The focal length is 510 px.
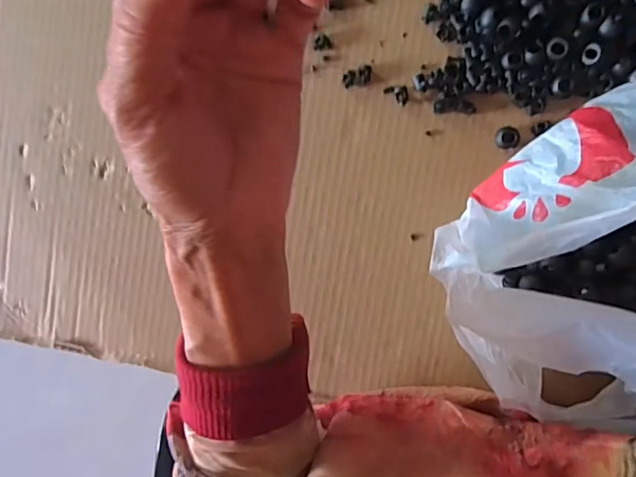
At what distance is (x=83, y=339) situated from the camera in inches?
15.35

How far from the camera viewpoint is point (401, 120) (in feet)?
1.16

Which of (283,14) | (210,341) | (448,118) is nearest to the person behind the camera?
(283,14)

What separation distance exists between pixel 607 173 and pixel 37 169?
0.38 m

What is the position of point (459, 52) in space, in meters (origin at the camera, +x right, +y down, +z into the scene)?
(0.094, -0.124, 0.341)

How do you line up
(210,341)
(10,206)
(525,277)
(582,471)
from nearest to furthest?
(210,341), (582,471), (525,277), (10,206)

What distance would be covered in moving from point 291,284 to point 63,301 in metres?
0.18

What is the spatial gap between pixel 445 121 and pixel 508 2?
3.23 inches

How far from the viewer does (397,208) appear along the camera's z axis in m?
0.36

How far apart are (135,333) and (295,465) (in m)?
0.17

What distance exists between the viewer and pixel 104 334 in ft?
1.28

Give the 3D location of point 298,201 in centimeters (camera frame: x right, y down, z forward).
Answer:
(-1.4, -2.6, 36.5)

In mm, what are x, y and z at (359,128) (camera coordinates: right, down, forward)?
(29, -77, 358)

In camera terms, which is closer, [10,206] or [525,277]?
[525,277]

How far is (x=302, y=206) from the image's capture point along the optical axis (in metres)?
0.37

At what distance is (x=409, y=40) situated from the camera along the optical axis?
0.35 m

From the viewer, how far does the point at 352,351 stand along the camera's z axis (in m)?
0.37

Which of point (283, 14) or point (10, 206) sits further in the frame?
point (10, 206)

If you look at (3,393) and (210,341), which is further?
(3,393)

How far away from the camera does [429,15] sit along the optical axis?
34.0 centimetres

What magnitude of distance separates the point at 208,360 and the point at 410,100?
22.0 cm

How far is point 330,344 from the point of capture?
0.37 metres

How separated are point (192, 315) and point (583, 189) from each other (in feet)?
0.66
